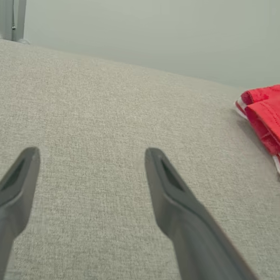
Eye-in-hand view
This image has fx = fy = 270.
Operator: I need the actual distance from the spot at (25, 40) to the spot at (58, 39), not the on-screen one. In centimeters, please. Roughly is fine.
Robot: around 8 cm
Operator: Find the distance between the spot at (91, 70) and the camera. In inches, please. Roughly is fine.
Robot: around 14 in
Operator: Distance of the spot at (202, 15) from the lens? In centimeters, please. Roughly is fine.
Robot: around 66 cm
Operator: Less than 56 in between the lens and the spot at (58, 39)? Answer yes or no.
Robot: yes
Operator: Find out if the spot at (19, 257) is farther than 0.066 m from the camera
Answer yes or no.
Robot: yes
